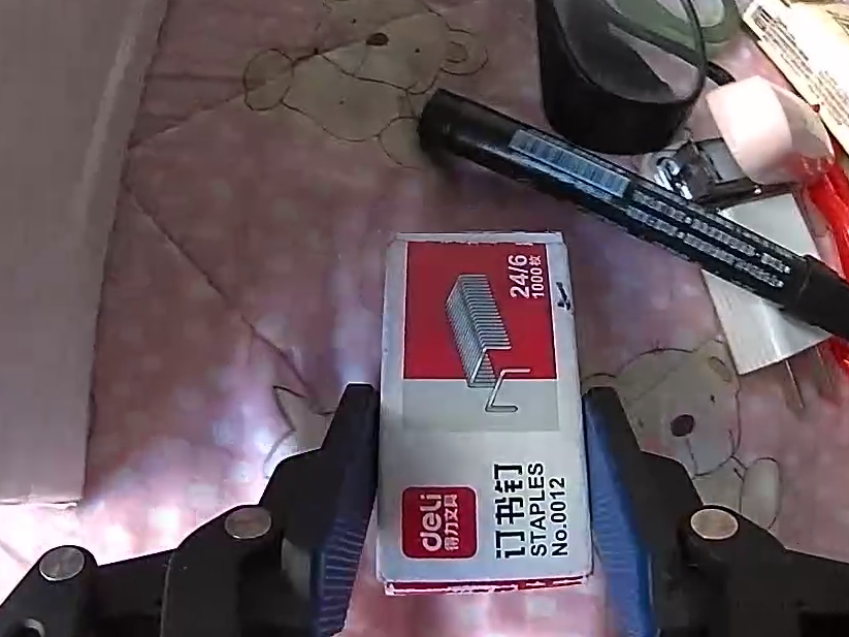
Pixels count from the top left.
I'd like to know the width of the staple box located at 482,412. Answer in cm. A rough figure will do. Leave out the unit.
4

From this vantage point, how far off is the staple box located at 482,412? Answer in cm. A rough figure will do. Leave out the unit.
11

